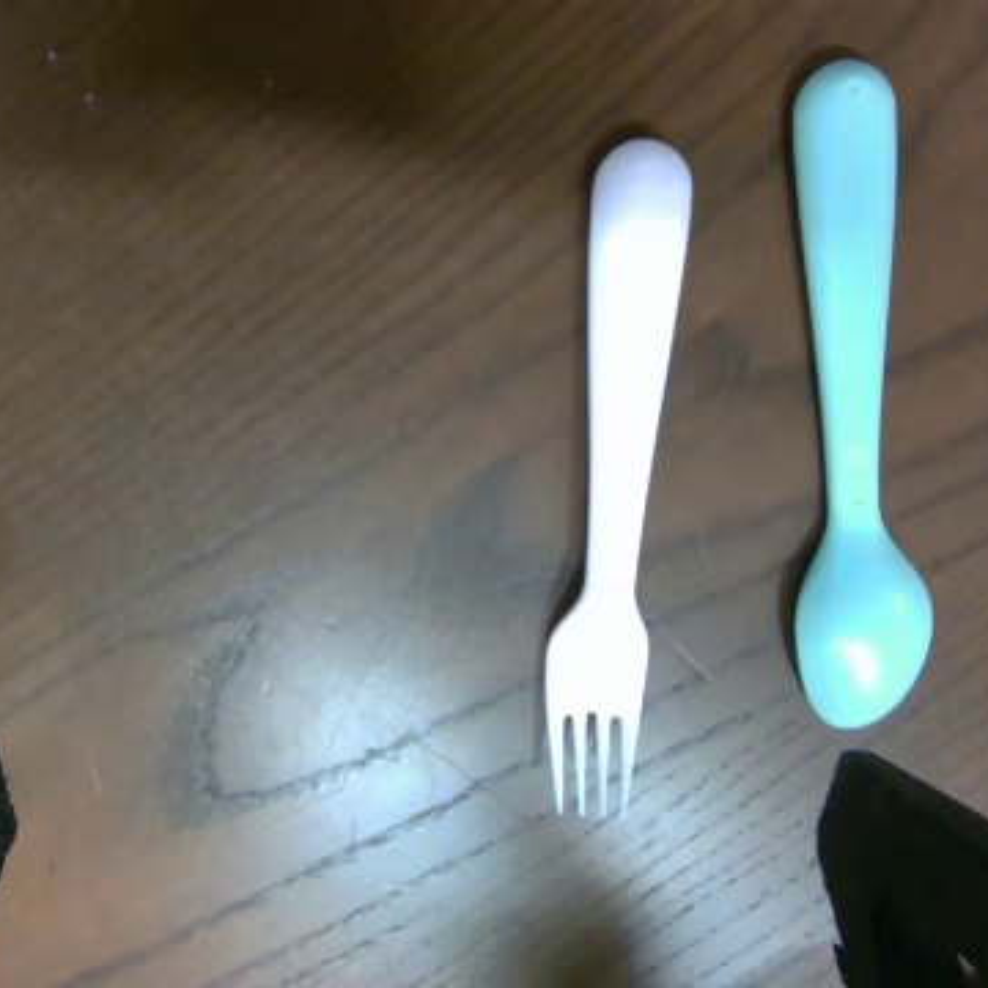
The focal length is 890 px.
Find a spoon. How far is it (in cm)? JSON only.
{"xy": [863, 618], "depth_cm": 21.2}
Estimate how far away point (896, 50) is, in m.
0.19
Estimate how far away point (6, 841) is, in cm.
9.9
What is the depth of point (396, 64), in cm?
19.2
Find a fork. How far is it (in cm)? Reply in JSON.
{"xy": [594, 660], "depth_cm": 21.8}
